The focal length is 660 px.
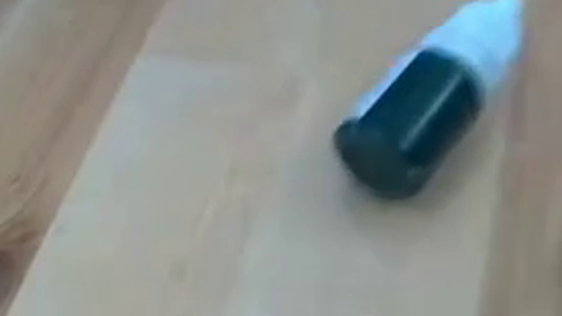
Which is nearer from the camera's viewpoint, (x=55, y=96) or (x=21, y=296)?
(x=21, y=296)

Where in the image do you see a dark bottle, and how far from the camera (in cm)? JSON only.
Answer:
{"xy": [426, 94], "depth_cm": 12.6}

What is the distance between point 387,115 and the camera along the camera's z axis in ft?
0.408

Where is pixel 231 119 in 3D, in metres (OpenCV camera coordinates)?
(-0.012, -0.009, 0.154)

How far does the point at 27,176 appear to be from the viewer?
0.151 m

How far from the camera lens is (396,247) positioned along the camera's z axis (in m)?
0.128

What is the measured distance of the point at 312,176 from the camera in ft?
0.462

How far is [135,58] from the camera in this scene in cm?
17.1

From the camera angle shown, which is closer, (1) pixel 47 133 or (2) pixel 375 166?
(2) pixel 375 166

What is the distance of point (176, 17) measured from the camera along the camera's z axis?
17.8 centimetres

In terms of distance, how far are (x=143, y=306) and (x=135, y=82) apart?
0.063 metres

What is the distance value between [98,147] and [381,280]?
0.240ft

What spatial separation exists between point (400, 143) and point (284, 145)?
3.3 centimetres

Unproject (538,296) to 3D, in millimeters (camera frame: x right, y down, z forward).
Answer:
(45, 25, 118)

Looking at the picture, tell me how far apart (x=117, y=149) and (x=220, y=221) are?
0.034 metres

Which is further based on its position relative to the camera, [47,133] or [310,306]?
[47,133]

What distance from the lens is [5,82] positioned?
17.3cm

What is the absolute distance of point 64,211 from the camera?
14.3 cm
